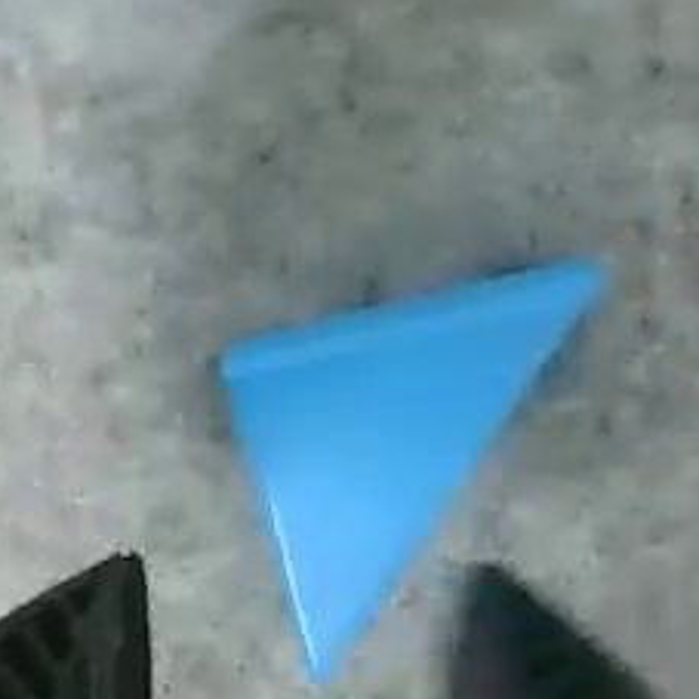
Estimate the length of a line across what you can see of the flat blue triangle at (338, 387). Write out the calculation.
Real size ≈ 2.1 cm
Opposite edges: (266, 336), (464, 477)
Size in the image = √((464 - 266)² + (477 - 336)²) = 243 px
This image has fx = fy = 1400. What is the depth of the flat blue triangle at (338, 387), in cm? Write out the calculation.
Distance from the camera = focal length · real size / size in the image = 1400 · 2.1 / 243 = 12.1 cm
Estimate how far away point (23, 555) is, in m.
0.14
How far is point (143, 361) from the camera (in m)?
0.13
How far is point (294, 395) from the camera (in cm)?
12.2
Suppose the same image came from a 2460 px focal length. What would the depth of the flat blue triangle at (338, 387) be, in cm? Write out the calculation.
Distance from the camera = focal length · real size / size in the image = 2460 · 2.1 / 243 = 21.3 cm
